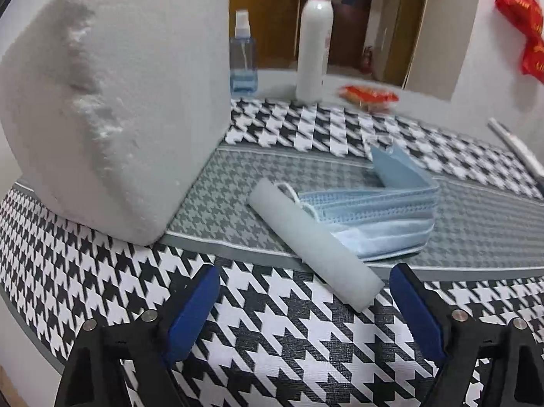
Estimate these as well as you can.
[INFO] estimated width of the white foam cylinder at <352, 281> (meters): 0.023
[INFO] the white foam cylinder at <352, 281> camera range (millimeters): 123
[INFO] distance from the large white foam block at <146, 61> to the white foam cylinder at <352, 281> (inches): 6.4
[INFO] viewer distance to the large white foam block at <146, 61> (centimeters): 8.9
